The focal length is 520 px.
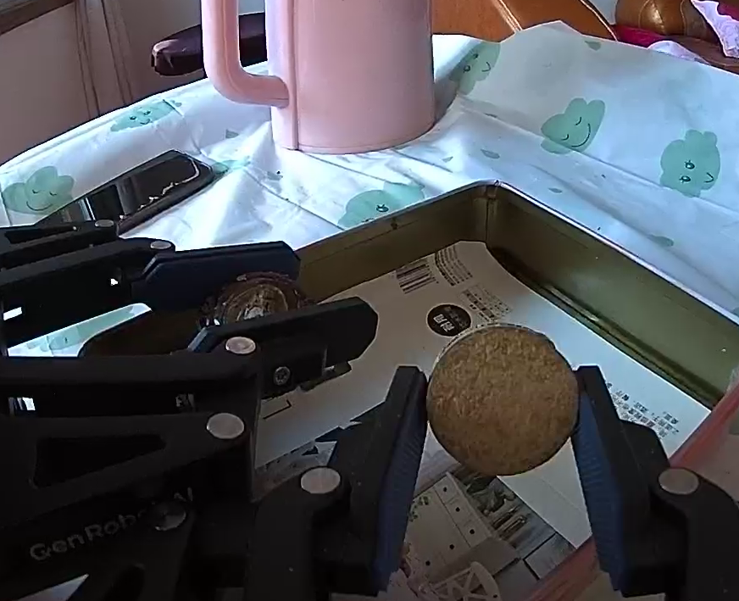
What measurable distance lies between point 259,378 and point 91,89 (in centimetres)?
212.7

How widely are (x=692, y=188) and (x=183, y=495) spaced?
346 mm

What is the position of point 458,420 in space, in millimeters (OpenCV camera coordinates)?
(18, 25, 105)

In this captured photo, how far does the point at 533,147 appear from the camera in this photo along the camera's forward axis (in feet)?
1.139

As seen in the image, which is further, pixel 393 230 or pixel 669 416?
pixel 393 230

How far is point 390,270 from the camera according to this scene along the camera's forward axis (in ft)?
0.777

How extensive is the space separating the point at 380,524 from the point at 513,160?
0.298 meters

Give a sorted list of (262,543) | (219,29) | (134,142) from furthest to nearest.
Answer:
(134,142) → (219,29) → (262,543)

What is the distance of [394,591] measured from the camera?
142 mm

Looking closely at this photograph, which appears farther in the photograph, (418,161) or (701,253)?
(418,161)

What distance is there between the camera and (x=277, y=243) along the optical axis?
0.563 feet

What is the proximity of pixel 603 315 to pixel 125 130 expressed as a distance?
15.34 inches

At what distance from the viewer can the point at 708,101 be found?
309 millimetres

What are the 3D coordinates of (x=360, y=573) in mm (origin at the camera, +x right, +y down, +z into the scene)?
(-3, 41, 71)

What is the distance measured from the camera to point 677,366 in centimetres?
18.2

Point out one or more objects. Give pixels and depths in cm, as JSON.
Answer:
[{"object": "tan round cut fruit", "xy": [501, 402], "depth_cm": 10.2}]

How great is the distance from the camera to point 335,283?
223mm

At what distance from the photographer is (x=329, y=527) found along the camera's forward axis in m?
0.078
